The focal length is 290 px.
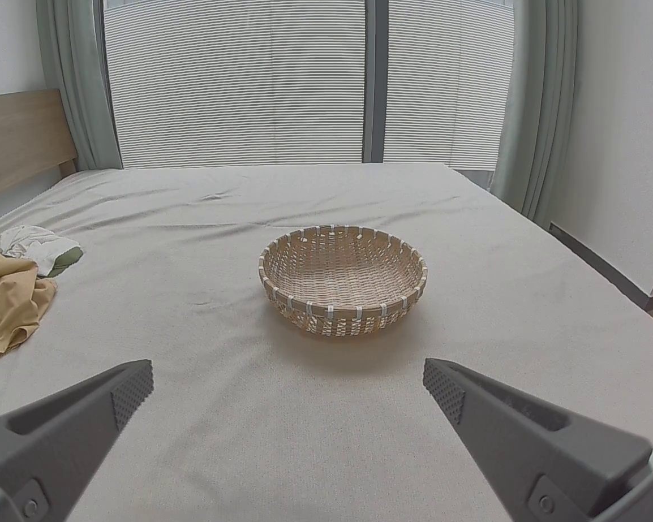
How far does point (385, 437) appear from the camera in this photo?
0.313m

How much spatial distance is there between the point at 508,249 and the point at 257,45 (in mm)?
1344

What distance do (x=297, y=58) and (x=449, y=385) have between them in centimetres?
150.9

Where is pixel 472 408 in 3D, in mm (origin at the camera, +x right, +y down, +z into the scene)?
(43, 43, 79)

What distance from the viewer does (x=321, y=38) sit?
45.90 inches

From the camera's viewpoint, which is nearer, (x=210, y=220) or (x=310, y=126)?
(x=210, y=220)

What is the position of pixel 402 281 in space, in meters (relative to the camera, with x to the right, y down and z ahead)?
(0.138, 0.039, 0.535)

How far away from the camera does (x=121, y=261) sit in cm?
58.0

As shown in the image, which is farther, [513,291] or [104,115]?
[104,115]

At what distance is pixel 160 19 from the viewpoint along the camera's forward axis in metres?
0.990

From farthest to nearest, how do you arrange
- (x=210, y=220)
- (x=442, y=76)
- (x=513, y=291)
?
(x=442, y=76), (x=210, y=220), (x=513, y=291)

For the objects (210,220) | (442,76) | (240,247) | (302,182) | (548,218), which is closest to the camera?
(240,247)

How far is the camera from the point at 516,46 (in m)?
1.071

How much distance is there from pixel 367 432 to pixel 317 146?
1.376 meters

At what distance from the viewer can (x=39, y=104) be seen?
2.810 ft

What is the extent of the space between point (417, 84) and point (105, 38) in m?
1.637

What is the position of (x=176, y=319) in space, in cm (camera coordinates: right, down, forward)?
(-25.1, 10.5, 45.9)

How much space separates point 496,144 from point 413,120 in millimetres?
508

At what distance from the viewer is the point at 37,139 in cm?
88.7

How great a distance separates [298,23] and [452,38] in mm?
752

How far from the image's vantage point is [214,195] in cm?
94.8

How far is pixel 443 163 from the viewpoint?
4.756ft
